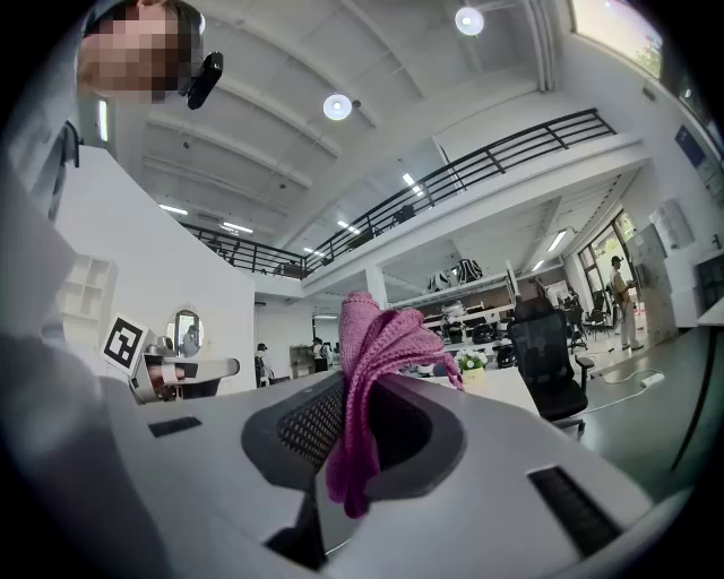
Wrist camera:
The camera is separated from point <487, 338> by 1886 mm.
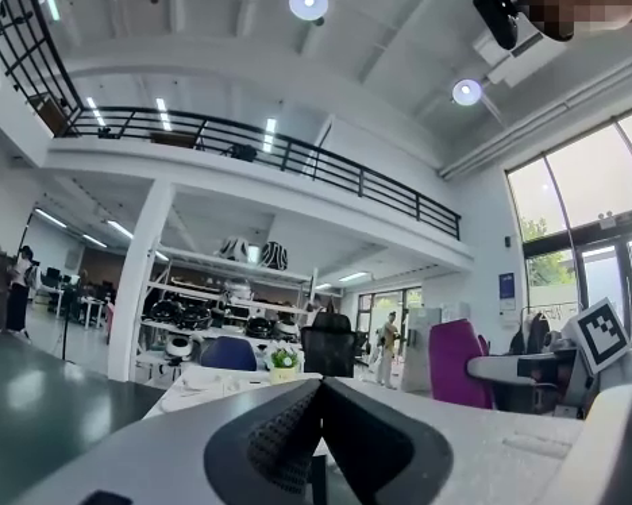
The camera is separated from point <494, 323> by 2718 mm.
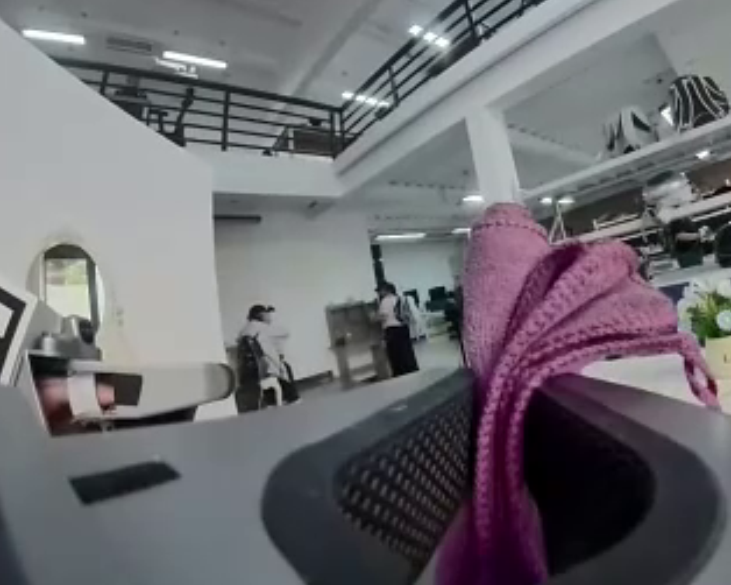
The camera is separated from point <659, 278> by 1737 mm.
